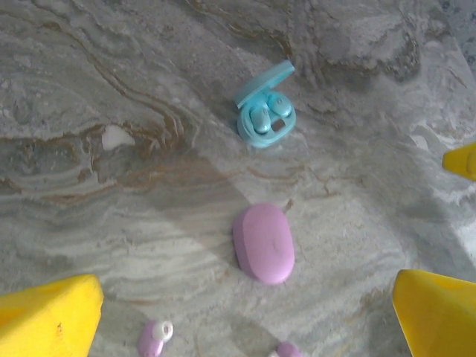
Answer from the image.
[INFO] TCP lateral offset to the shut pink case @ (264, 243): right 14 mm
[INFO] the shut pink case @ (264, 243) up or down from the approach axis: down
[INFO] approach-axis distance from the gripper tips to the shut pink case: 101 mm
